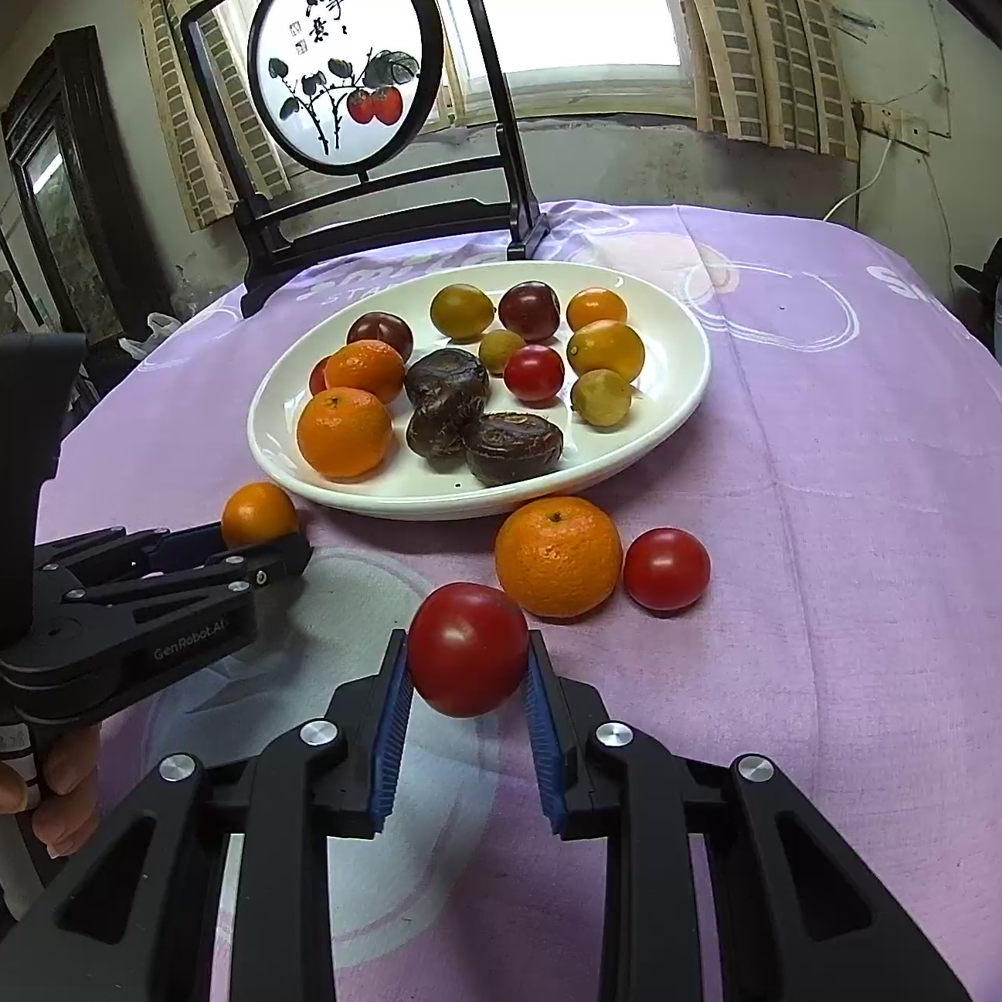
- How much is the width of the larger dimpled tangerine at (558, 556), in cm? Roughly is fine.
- Just about 4 cm.
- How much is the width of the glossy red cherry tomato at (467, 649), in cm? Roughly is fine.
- Just about 3 cm.
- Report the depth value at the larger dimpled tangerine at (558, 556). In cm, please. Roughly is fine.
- Roughly 15 cm.
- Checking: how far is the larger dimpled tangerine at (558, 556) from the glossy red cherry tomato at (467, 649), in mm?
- Straight line: 52 mm.
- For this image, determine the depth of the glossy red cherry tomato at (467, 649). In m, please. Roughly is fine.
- I'd say 0.11 m.
